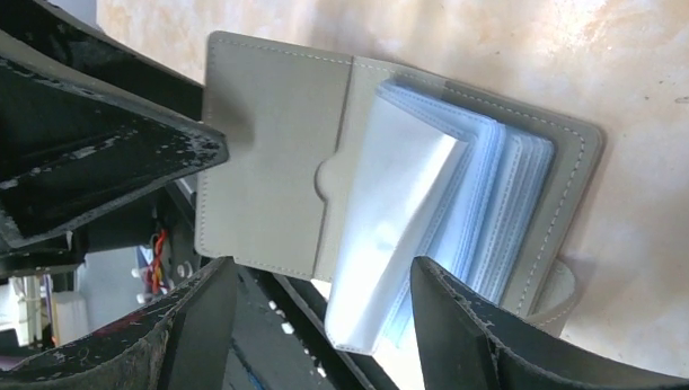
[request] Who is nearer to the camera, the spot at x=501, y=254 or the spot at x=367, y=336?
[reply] The spot at x=501, y=254 is the nearer one.
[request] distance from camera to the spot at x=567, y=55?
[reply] Roughly 14.3 centimetres.
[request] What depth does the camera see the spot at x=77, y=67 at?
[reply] Roughly 19.8 centimetres.
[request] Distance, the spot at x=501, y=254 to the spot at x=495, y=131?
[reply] About 3.8 centimetres, straight-line.
